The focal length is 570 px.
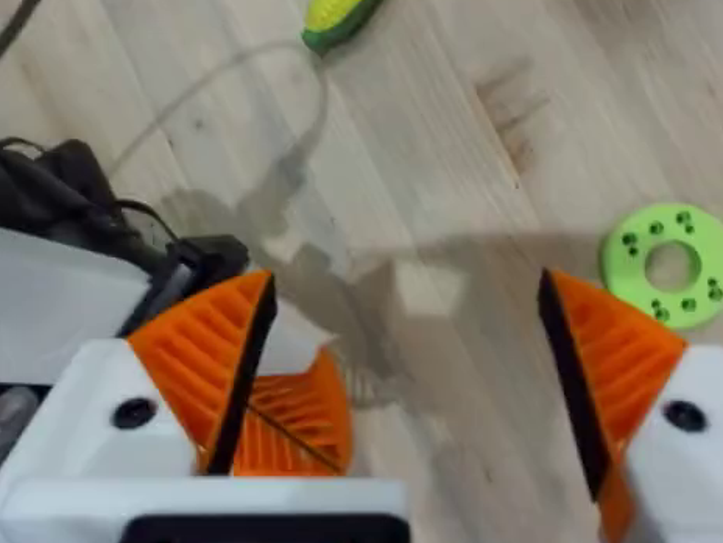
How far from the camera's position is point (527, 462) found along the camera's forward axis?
0.422m

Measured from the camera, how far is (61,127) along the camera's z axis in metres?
0.474

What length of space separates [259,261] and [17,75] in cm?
25.1

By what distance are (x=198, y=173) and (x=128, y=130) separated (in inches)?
2.67

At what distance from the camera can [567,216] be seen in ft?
1.339

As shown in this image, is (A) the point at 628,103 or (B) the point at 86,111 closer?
(A) the point at 628,103

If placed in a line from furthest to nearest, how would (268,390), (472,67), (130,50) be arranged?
1. (130,50)
2. (472,67)
3. (268,390)

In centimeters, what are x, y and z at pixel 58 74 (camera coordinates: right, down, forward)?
(-24.2, -15.9, 47.3)

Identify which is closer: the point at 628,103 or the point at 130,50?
the point at 628,103

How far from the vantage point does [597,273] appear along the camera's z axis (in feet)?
1.332

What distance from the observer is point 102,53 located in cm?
46.6

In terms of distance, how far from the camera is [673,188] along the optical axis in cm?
39.5

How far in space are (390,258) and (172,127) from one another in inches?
7.92

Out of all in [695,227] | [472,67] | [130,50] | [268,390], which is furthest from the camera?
[130,50]

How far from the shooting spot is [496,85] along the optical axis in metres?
0.413

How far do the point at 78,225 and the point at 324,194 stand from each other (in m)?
0.195

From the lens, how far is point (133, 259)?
0.277 m

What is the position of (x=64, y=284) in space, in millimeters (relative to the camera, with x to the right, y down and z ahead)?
(-115, 5, 231)

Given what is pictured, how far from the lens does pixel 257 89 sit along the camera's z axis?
1.459 ft

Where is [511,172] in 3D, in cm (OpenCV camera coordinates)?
(11.1, -7.3, 41.4)

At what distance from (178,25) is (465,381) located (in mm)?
354

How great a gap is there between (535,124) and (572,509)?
11.34 inches

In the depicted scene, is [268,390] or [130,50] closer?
[268,390]
